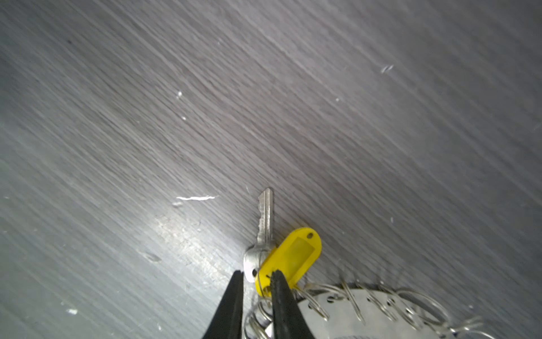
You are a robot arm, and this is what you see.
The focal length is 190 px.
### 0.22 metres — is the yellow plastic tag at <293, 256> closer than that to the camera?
yes

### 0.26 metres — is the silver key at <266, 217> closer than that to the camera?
yes

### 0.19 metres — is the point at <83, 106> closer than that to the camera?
yes

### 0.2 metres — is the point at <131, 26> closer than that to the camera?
yes

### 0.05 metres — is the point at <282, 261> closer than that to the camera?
no

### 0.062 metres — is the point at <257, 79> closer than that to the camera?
no

